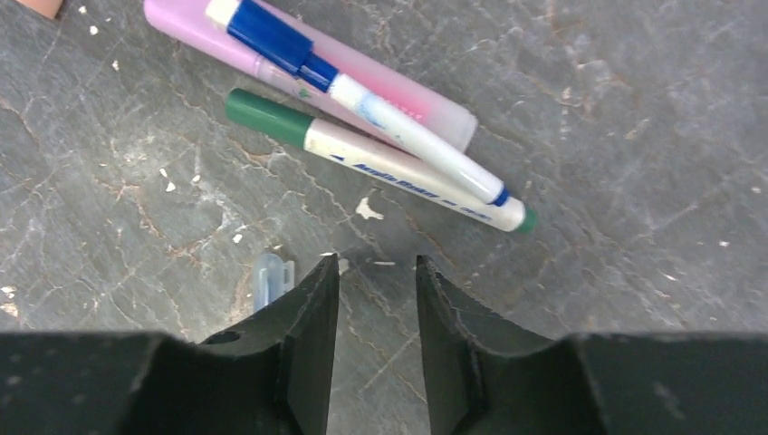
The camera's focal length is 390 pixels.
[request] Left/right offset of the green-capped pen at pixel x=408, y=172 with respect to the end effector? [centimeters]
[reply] 1.1 right
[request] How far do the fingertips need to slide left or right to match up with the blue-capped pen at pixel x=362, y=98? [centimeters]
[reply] 0.5 left
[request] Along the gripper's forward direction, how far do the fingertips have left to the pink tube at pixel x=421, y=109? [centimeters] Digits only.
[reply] 3.5
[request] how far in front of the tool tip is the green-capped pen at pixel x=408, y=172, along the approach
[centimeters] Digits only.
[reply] 1.9
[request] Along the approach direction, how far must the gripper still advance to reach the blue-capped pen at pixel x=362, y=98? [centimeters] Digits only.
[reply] 2.7
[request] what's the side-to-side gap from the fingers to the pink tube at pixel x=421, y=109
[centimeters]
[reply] 1.5 right
